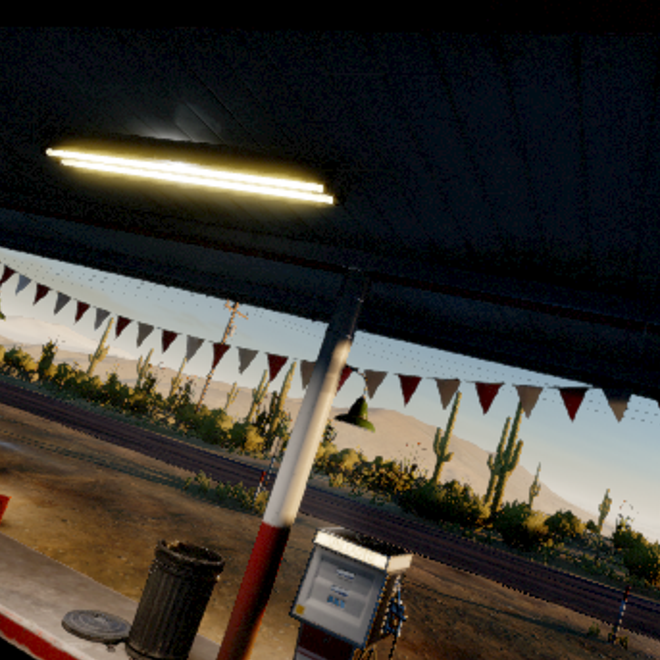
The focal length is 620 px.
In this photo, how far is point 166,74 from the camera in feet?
13.0

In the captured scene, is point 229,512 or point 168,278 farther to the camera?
point 229,512

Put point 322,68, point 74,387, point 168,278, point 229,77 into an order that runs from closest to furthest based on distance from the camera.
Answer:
1. point 322,68
2. point 229,77
3. point 168,278
4. point 74,387

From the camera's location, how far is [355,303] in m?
6.03

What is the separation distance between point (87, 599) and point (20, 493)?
482 cm

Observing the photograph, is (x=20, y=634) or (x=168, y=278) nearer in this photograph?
(x=20, y=634)

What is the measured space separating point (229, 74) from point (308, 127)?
596 mm

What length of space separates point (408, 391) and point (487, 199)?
413 cm

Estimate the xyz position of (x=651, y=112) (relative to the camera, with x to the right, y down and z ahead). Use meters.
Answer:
(1.50, -1.01, 2.70)

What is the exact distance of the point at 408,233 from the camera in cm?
525

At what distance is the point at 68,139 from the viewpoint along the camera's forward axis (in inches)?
220

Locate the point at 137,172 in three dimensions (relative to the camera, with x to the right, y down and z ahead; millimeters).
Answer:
(-1639, -1380, 5432)

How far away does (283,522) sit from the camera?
5.69 meters

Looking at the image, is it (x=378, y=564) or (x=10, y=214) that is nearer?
(x=378, y=564)

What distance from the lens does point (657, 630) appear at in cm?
1414

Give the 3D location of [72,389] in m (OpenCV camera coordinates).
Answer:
(-15.69, 3.56, 39.63)

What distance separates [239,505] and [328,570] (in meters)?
10.8

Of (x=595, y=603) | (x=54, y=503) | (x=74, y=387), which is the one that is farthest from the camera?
(x=74, y=387)

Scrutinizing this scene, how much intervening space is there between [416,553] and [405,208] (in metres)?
13.0

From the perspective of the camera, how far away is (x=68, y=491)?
467 inches

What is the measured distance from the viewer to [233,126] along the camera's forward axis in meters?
4.35

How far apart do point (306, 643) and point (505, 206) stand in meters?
3.75

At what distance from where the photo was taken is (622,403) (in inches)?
266
